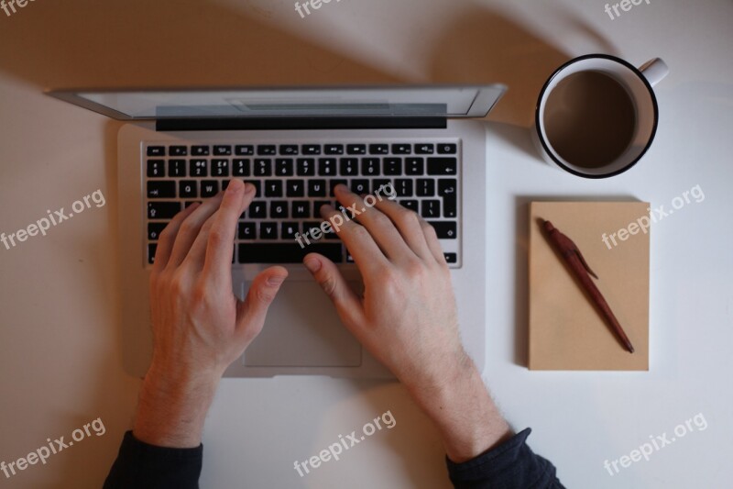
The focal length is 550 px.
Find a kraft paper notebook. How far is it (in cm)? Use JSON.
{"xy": [567, 299], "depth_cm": 48.4}
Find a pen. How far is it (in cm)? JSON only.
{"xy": [585, 277], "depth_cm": 47.6}
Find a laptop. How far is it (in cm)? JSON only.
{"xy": [293, 198], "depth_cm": 46.4}
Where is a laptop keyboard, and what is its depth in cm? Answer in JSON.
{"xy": [302, 190], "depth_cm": 46.4}
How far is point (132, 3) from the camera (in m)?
0.496
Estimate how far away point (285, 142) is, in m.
0.463
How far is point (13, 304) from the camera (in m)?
0.510
